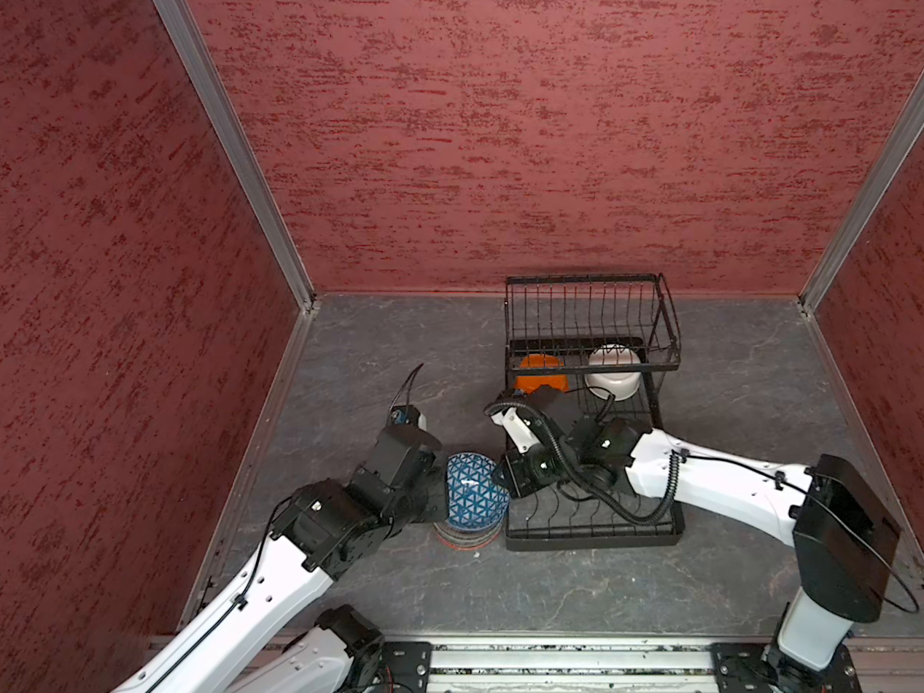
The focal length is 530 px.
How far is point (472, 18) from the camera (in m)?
0.81
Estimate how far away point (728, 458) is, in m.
0.53
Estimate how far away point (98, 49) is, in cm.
68.3
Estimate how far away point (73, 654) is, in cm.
64.4
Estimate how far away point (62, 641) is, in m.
0.63
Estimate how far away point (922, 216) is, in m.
0.92
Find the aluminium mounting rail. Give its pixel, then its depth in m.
(466, 672), 0.763 m
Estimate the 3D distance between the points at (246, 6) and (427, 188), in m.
0.39
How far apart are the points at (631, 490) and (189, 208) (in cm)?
82.3
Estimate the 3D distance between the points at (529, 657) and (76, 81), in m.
0.96
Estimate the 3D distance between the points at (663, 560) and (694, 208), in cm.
67.9
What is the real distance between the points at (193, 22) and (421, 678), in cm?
104.1
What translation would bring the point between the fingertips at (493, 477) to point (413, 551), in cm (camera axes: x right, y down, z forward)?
-13.6, 13.4, 5.4
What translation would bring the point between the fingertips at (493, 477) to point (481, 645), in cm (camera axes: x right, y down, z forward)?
-1.5, 24.4, -2.6
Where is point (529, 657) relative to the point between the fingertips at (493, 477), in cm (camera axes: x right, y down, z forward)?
5.6, 25.2, -4.1
